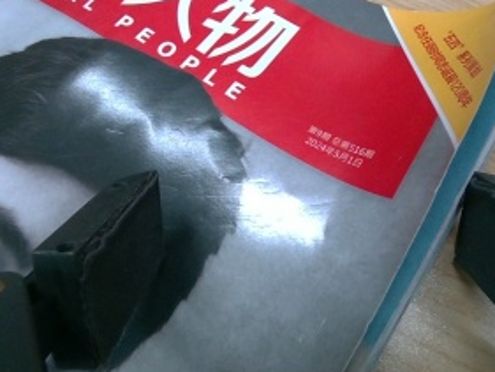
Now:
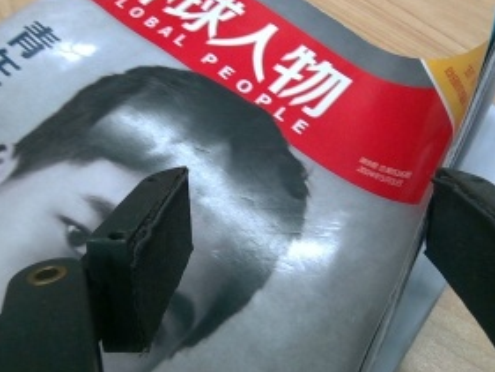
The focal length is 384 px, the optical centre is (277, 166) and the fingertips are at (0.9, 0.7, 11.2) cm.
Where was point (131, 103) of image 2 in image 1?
[30, 84]
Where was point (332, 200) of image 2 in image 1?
[274, 181]
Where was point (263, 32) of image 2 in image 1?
out of view
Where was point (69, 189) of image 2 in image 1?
out of view
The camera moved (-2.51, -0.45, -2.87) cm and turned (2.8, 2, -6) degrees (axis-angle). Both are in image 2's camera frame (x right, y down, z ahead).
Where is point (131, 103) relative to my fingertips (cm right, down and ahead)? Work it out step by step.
Match in image 1: (30, 84)
Lens distortion: small
With the camera's turn undone = (30, 84) rotated by (-2.8, -2, 6) degrees = (23, 75)
Shift in x = 23 − 131 = -108 px
Pixels from centre = 23 − 277 = -254 px
Depth = (focal length × move right − pixels from centre × move ahead) ÷ shift = (384 × (-2.51) − (-254) × (-2.87)) ÷ (-108) = (-963.84 − 728.98) ÷ (-108) = -1692.82 ÷ (-108) = 15.7 cm
Right of the camera = (x − centre x) × depth ÷ focal length = (131 − 277) × 15.7 ÷ 384 = -6.0 cm
Down from the camera = (y − centre y) × depth ÷ focal length = (103 − 166) × 15.7 ÷ 384 = -2.6 cm
Offset = (right, down, depth) − fingertips = (-6.0, -2.6, 15.7) − (0.9, 0.7, 11.2) = (-6.9, -3.3, 4.5) cm
Between the fingers? no
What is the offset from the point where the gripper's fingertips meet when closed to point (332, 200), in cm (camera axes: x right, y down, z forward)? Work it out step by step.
Match in image 1: (274, 181)
Lens distortion: small
With the camera's turn undone = (274, 181) rotated by (-2.8, -2, 6) degrees = (258, 199)
Shift in x = 258 − 332 = -74 px
Pixels from centre = 258 − 277 = -19 px
Depth = (focal length × move right − pixels from centre × move ahead) ÷ shift = (384 × (-2.51) − (-19) × (-2.87)) ÷ (-74) = (-963.84 − 54.53) ÷ (-74) = -1018.37 ÷ (-74) = 13.8 cm
Right of the camera = (x − centre x) × depth ÷ focal length = (332 − 277) × 13.8 ÷ 384 = 2.0 cm
Down from the camera = (y − centre y) × depth ÷ focal length = (200 − 166) × 13.8 ÷ 384 = 1.2 cm
Offset = (right, down, depth) − fingertips = (2.0, 1.2, 13.8) − (0.9, 0.7, 11.2) = (1.1, 0.5, 2.6) cm
Between the fingers? no
